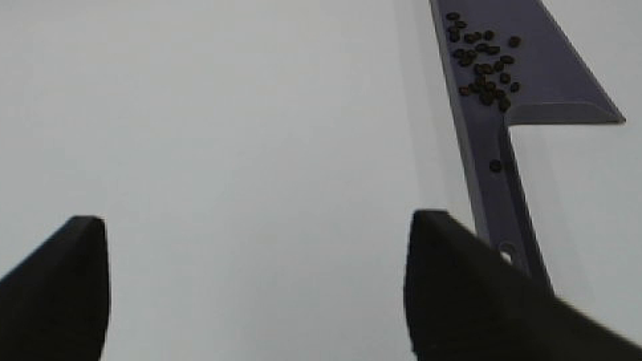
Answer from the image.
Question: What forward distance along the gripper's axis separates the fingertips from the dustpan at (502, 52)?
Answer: 34.0 centimeters

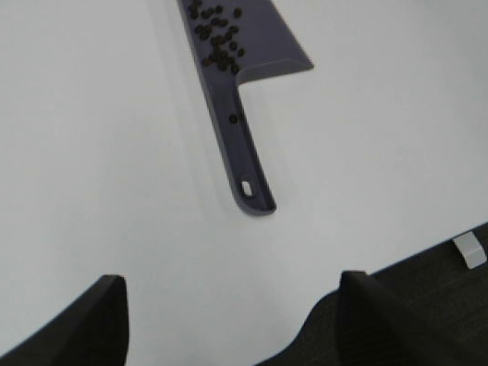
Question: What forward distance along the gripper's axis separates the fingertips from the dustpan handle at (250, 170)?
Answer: 24.8 centimeters

